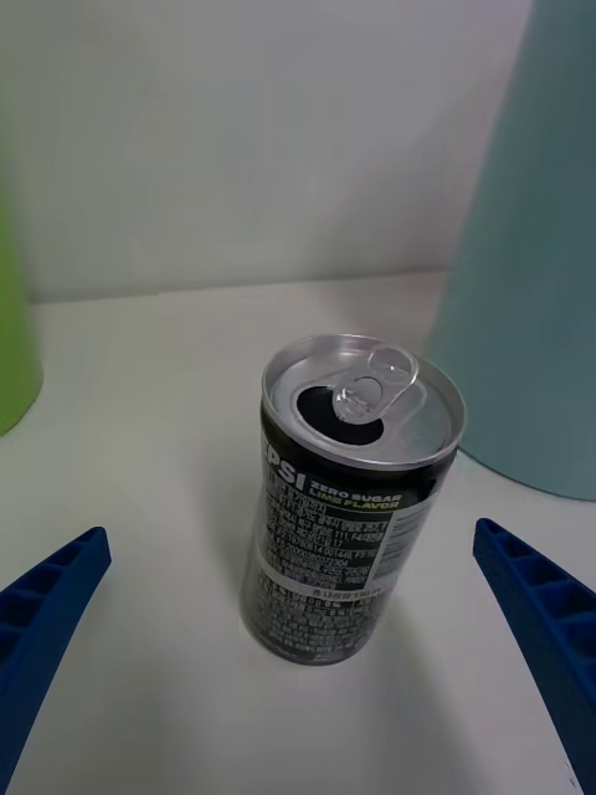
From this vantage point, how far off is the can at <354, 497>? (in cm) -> 11.1 cm.
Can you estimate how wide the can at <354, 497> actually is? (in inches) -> Approximately 1.7 in.
